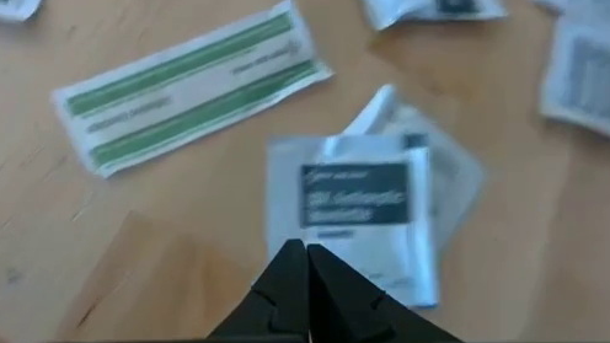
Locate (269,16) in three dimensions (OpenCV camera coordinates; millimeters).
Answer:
(-13, -57, 150)

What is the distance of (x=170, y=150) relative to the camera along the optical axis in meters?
0.128

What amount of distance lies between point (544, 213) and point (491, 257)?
29 millimetres

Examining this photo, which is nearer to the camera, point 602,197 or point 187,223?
point 187,223

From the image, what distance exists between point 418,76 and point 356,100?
0.092ft

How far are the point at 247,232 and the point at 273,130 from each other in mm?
36

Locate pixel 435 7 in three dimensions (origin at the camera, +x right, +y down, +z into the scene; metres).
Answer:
(0.051, -0.064, 0.164)

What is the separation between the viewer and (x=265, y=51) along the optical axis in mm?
146

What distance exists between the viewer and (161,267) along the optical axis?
117mm

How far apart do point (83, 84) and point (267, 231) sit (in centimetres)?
7.8

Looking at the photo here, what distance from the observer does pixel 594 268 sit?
14.9 centimetres

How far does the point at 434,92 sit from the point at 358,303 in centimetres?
10.7

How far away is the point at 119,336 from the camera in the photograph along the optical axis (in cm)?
10.9

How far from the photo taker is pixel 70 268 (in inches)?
4.37

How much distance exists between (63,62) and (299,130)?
3.26 inches

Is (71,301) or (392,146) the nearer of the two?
(71,301)

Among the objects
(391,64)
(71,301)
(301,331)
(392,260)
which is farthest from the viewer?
(391,64)

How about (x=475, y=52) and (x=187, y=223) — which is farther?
(x=475, y=52)

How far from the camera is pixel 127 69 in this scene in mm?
132

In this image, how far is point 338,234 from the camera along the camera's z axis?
0.425ft

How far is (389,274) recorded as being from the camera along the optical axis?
12.9 centimetres

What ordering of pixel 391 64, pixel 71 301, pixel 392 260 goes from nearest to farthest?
pixel 71 301 → pixel 392 260 → pixel 391 64

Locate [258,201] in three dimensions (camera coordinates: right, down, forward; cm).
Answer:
(-1.5, 1.0, 12.9)
